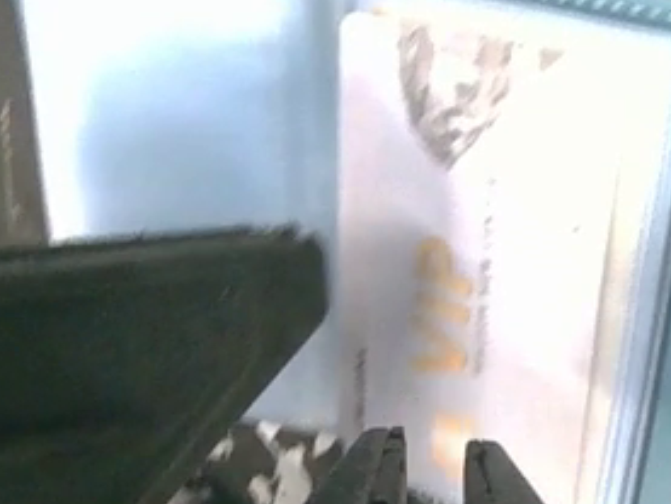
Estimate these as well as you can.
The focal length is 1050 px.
Comparing pixel (x=262, y=190) and pixel (x=78, y=265), the more distant object is pixel (x=262, y=190).
Comparing pixel (x=238, y=367) and pixel (x=39, y=13), the more distant object is pixel (x=39, y=13).
Comparing pixel (x=238, y=316) and pixel (x=388, y=175), the more distant object is pixel (x=388, y=175).
The real-world distance between pixel (x=262, y=190) and pixel (x=238, y=367) is approximately 2.3 inches.
The distance between the lens and pixel (x=555, y=253) is 6.6 inches.
Going straight from pixel (x=555, y=253) to pixel (x=388, y=175) covers 1.4 inches.
